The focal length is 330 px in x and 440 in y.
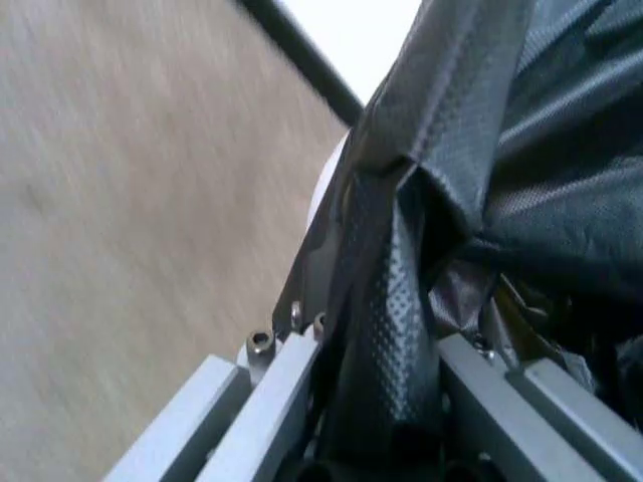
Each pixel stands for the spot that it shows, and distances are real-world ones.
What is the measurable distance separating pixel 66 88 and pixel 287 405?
0.376m

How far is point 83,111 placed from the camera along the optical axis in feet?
1.081

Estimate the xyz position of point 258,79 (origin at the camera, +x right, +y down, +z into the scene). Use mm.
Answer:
(-90, -184, 492)

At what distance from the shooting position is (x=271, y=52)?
0.513 meters

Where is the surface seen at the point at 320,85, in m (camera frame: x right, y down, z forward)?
(0.005, -0.205, 0.570)

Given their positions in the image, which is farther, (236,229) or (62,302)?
(236,229)

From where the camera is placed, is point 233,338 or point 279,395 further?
point 233,338

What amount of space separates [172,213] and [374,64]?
349 millimetres

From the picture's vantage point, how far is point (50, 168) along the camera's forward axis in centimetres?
30.5

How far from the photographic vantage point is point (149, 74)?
0.380m

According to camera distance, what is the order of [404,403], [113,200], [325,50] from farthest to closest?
[325,50] → [113,200] → [404,403]

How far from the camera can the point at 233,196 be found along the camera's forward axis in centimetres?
44.7

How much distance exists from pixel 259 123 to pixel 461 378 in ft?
1.501

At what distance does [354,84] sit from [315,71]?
0.067 metres

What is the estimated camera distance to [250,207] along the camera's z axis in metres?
0.466

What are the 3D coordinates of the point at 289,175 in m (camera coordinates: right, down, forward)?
(-0.046, -0.081, 0.523)

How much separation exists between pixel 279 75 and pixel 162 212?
25.6cm

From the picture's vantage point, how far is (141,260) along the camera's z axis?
14.04 inches

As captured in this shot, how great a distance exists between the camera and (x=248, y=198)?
1.524ft

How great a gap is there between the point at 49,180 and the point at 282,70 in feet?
1.113

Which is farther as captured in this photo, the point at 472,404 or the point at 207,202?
the point at 207,202

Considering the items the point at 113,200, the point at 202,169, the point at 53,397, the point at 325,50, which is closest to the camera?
the point at 53,397

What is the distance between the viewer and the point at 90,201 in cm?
32.7
